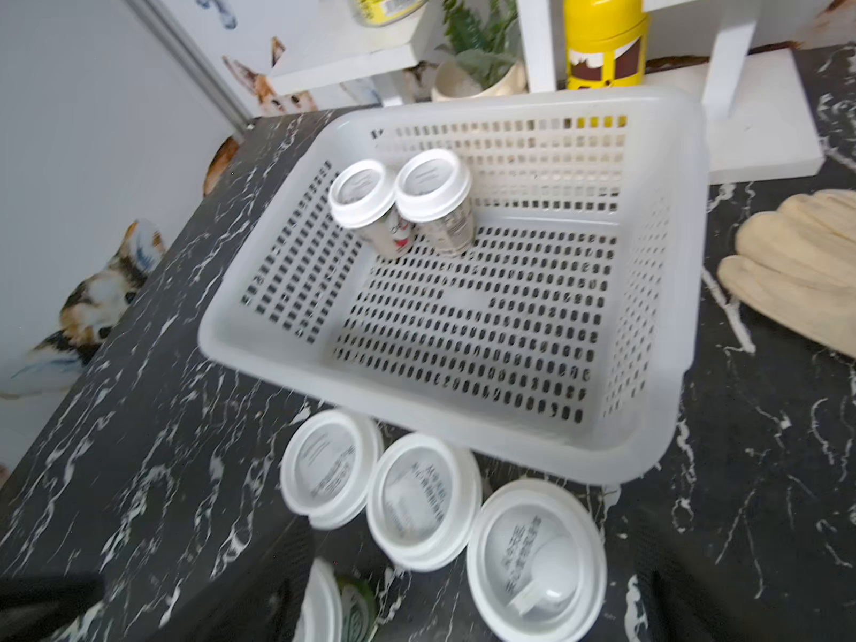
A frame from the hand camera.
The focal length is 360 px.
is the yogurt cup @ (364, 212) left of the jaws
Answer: yep
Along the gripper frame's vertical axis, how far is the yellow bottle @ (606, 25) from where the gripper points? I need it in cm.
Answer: The gripper's vertical error to the yellow bottle @ (606, 25), expressed in its own frame, is 16.3 cm up.
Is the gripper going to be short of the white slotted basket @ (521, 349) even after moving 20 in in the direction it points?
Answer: nope
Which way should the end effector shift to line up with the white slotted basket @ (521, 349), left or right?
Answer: It's right for the white slotted basket @ (521, 349).
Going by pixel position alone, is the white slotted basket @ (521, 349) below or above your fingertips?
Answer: In the image, the white slotted basket @ (521, 349) is above the fingertips.
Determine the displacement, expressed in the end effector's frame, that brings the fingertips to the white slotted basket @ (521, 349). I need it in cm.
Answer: You'd move 4.1 cm right, 6.9 cm down and 20.8 cm forward.
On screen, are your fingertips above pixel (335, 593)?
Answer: Yep.
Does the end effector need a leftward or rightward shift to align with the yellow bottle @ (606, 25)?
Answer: I'd say right.
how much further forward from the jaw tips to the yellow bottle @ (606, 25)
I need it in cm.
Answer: Approx. 31.3 cm.
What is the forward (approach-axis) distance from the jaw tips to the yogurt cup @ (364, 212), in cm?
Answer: I'd say 27.9 cm.
